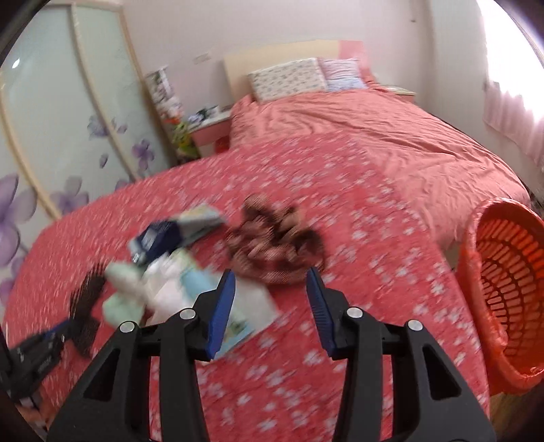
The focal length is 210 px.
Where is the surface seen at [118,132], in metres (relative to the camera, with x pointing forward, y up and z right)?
(1.167, 0.681, -1.158)

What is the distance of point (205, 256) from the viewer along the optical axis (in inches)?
7.96

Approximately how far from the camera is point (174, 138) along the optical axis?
1811 mm

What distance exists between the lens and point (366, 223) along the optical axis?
7.42 inches

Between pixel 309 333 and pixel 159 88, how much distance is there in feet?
6.988

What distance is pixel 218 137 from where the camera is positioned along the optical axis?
171.6 cm

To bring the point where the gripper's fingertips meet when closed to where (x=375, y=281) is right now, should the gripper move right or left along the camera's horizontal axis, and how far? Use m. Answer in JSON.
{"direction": "right", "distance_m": 0.080}

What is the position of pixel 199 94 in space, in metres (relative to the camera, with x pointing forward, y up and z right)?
(1.702, 1.271, -0.718)

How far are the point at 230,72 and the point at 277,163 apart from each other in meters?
1.835

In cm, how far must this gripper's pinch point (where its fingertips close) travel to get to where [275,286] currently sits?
3.7

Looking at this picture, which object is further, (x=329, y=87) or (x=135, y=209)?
(x=329, y=87)

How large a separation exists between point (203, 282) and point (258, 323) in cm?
5.5

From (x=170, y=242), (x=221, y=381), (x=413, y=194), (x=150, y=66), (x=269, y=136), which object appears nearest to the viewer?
(x=221, y=381)

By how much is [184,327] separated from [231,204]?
0.650 feet

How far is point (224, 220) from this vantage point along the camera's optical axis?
22.1cm

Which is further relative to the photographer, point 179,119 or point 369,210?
point 179,119

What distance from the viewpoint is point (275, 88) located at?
1.538 m

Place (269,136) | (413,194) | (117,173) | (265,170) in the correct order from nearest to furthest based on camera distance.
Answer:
1. (265,170)
2. (413,194)
3. (269,136)
4. (117,173)

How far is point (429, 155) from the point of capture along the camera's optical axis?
654mm

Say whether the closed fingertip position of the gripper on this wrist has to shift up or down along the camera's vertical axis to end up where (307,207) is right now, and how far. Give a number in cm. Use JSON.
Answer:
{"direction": "up", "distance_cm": 5.3}

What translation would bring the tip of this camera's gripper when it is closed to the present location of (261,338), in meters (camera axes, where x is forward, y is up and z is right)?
(0.005, -0.047, -0.008)

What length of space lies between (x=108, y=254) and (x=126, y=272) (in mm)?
140

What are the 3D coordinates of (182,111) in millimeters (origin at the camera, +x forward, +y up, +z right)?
(1777, 1135, -908)

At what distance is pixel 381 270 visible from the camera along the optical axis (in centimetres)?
15.1

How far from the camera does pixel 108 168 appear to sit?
3.569ft

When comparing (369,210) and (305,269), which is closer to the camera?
(305,269)

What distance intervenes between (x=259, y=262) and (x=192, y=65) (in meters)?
2.167
